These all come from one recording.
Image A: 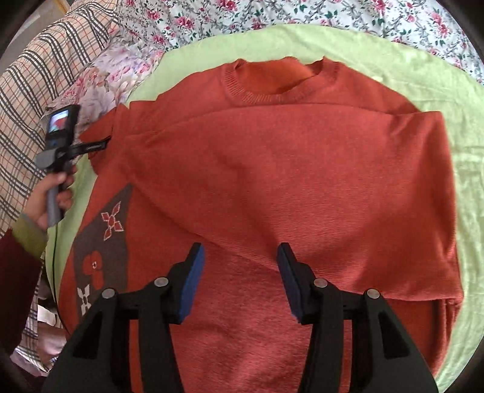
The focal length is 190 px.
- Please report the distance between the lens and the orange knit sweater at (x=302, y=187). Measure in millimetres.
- Looks like 142mm.
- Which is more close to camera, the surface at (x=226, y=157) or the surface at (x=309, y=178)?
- Going with the surface at (x=309, y=178).
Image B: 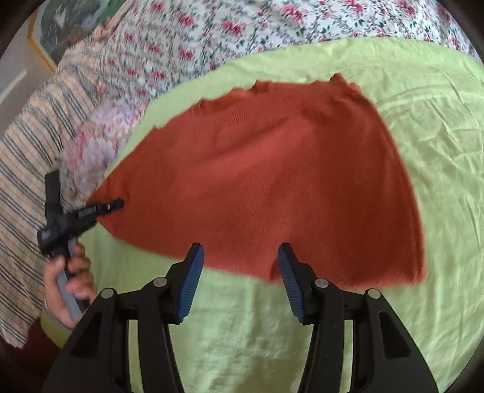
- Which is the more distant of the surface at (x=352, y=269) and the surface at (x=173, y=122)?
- The surface at (x=173, y=122) is further.
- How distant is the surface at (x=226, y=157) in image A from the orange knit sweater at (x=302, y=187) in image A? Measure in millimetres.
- Best guess: 78mm.
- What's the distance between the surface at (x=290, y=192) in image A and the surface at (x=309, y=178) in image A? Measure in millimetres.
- 20mm or so.
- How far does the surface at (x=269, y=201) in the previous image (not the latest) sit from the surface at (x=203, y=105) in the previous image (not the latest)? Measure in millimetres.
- approx 174mm
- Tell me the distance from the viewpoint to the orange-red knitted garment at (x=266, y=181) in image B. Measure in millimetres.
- Roughly 195mm from the viewpoint.
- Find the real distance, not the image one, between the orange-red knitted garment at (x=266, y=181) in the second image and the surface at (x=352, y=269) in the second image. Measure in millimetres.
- It's about 122mm.
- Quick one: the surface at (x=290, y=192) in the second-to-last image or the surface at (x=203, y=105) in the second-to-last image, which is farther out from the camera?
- Probably the surface at (x=203, y=105) in the second-to-last image.
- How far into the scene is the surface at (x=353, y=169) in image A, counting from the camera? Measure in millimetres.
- Depth: 131mm.
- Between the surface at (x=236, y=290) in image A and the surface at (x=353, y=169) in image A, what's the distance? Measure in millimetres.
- Just about 133mm.
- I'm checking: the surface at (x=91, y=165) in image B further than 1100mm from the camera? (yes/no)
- No
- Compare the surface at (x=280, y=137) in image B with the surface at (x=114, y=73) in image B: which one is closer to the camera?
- The surface at (x=280, y=137) in image B is in front.
